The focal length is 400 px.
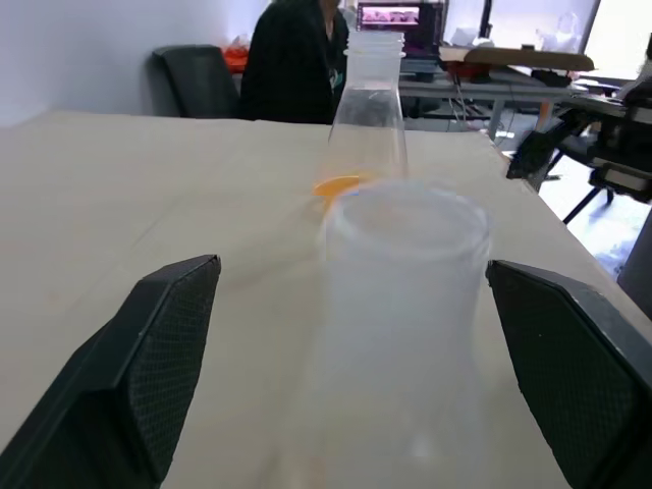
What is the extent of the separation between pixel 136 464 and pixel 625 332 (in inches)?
3.20

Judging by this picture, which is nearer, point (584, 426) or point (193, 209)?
point (584, 426)

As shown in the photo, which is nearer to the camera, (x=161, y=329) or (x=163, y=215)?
(x=161, y=329)

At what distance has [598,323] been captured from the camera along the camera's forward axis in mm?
66

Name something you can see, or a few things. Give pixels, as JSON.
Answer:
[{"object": "lit monitor", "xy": [392, 16]}]

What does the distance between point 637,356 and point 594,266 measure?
33.4 centimetres

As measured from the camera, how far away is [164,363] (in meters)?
0.067

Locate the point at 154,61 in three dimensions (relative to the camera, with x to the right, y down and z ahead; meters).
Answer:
(-0.394, -0.425, 0.916)

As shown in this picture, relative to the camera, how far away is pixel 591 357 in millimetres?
64

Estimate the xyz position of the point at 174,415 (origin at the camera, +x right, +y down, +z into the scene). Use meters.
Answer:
(-0.027, 0.030, 0.071)

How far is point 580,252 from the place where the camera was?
1.193 feet

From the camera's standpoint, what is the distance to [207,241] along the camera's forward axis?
1.192 feet

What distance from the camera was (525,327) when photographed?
83 millimetres

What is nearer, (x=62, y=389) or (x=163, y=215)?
(x=62, y=389)

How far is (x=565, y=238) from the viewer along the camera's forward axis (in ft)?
1.263

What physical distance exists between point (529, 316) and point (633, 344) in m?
0.020

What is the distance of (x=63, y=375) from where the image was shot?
0.058 meters

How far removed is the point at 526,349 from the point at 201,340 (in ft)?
0.225
